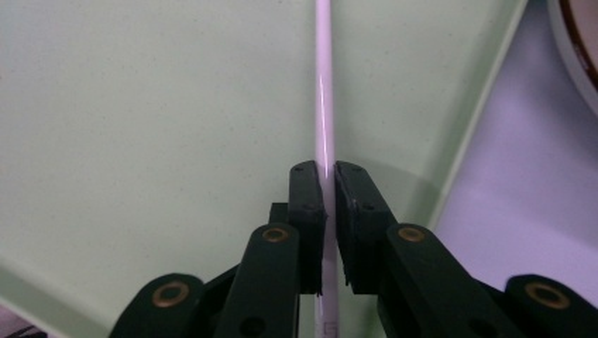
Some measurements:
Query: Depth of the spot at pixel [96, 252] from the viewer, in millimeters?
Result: About 134 mm from the camera.
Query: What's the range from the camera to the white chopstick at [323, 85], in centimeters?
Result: Depth: 11.2 cm.
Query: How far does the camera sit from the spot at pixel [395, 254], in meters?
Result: The depth is 0.067 m.
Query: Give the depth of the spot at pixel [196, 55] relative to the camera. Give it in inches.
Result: Roughly 5.3 in.
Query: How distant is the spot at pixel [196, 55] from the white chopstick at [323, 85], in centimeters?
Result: Roughly 6.3 cm in a straight line.
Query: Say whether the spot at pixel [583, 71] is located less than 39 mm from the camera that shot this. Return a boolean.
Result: False
